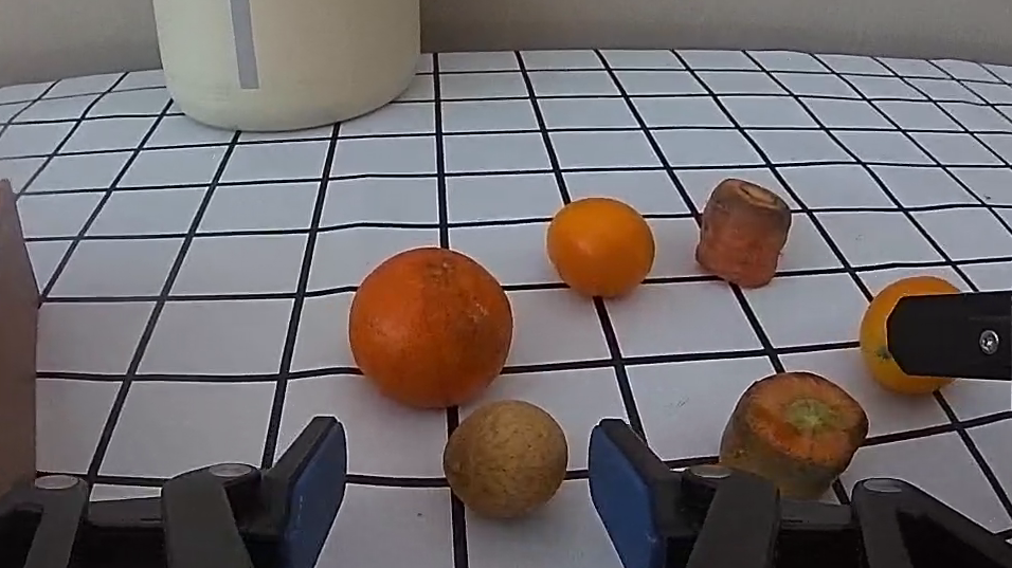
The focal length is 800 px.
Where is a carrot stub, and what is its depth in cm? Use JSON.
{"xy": [742, 228], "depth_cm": 24.2}
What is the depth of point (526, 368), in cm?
22.0
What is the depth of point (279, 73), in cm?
33.8
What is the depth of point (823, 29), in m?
0.479
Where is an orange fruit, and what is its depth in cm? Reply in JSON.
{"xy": [430, 334], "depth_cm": 19.0}
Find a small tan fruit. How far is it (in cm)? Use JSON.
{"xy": [507, 453], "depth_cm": 16.4}
